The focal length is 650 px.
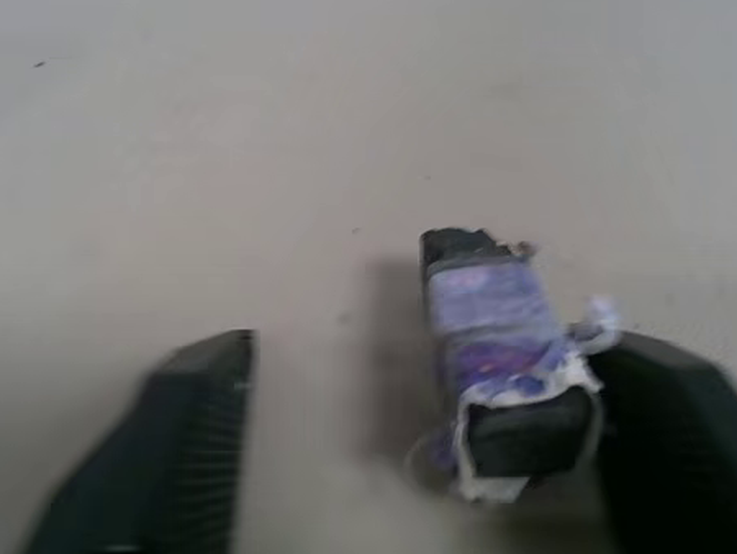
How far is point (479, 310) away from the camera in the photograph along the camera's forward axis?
0.09 meters

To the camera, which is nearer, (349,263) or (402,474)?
(402,474)

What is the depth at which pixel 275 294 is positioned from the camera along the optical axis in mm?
116

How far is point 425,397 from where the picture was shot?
0.330 feet

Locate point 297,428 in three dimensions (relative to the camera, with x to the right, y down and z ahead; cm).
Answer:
(-1.1, 2.3, 9.7)

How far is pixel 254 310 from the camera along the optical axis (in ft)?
0.37

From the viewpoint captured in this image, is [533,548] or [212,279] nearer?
[533,548]

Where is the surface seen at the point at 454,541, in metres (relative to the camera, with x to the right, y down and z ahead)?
(0.012, 0.036, 0.085)

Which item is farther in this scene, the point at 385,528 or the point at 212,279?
the point at 212,279

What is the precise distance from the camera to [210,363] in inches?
3.14

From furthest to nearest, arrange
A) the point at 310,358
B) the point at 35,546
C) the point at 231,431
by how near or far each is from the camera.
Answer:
the point at 310,358
the point at 231,431
the point at 35,546

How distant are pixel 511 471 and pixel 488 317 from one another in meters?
0.02

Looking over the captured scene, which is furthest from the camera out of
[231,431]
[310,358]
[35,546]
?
[310,358]

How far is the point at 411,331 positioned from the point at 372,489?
0.03 meters

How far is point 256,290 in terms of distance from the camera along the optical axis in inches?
4.57

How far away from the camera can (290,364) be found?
106 mm

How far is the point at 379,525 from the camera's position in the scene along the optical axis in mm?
87

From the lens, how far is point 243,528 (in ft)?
0.28

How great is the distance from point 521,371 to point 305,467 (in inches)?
1.37

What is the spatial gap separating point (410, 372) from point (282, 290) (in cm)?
2.8

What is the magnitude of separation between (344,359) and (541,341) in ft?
0.12

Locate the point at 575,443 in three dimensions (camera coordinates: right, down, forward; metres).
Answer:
(0.026, 0.021, 0.079)

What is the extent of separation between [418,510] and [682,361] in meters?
0.04
